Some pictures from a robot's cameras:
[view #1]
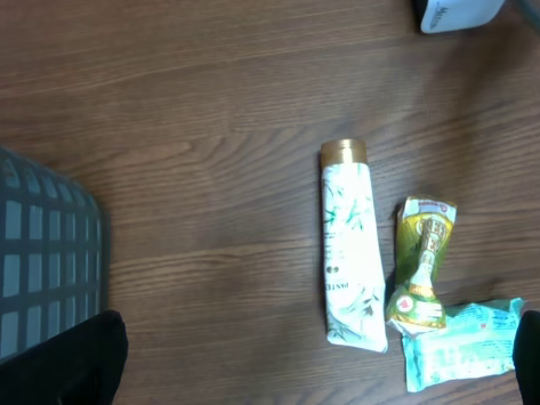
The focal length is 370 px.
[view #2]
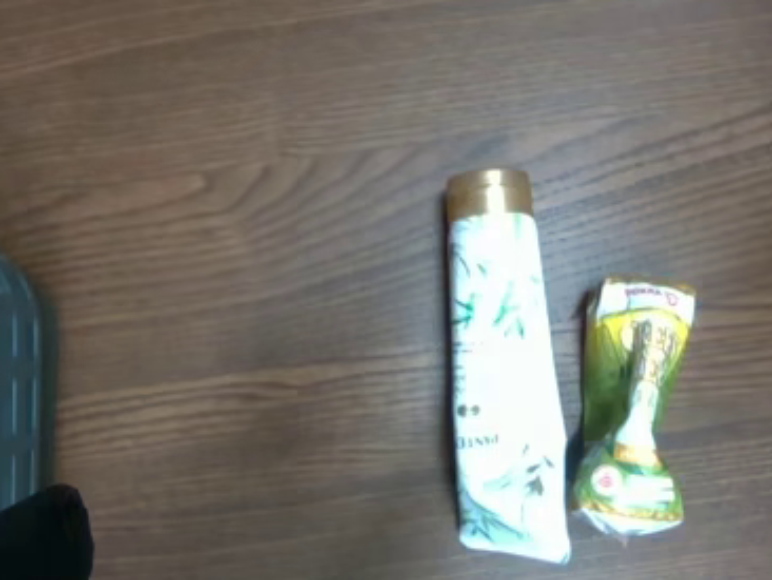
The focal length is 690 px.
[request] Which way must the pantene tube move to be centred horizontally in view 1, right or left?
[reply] left
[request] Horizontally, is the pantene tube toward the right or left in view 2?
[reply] right
